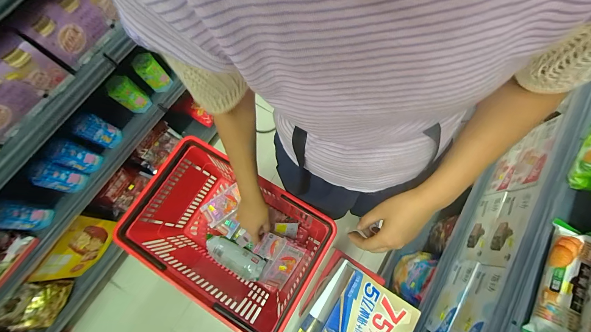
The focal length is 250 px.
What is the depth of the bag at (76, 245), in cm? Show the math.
Opposite edges: (26, 281), (116, 222)
Physical size ≈ 41.7 cm
Size in the image = √((116 - 26)² + (281 - 222)²) = 108 px
Depth = focal length · physical size / size in the image = 250 · 41.7 / 108 = 96.5 cm
